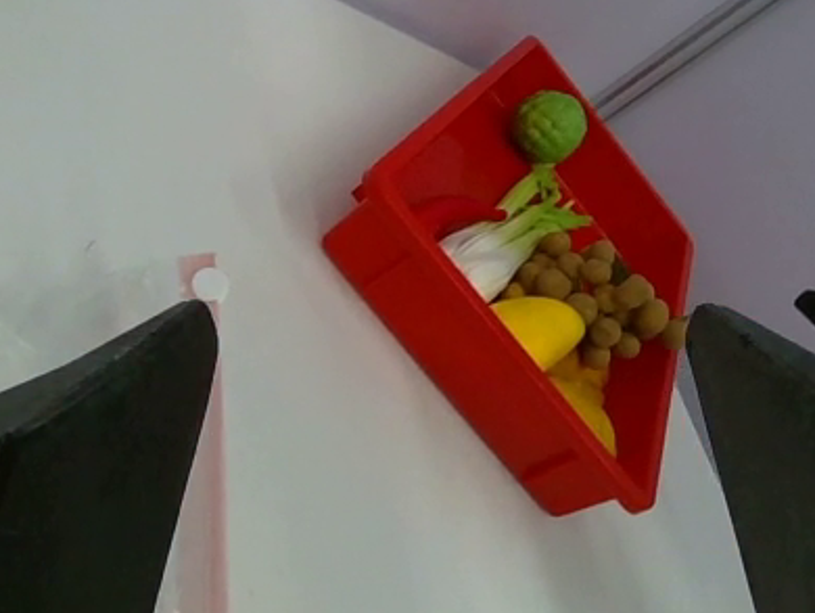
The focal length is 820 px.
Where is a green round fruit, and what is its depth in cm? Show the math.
Pixel: (550, 126)
Edge pixels: (524, 152), (575, 100)
Size in the image = sqrt((575 - 524)^2 + (152 - 100)^2) = 73 px
True size: about 7.3 cm
Depth = focal length * true size / size in the image = 820 * 7.3 / 73 = 82.0 cm
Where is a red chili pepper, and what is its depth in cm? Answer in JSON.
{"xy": [448, 214], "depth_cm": 63.9}
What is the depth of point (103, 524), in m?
0.102
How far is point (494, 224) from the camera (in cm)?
68.0
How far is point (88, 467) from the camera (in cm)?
9.8
